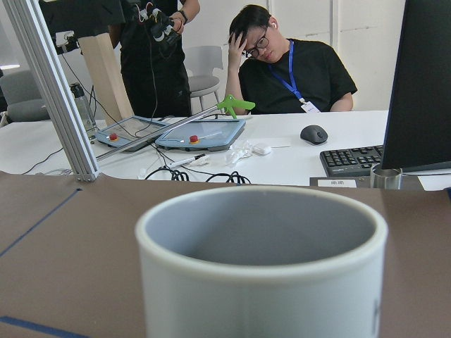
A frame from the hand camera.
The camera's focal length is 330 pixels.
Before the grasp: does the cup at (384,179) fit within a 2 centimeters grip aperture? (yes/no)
No.
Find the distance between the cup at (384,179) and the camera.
Roughly 636 millimeters from the viewpoint.
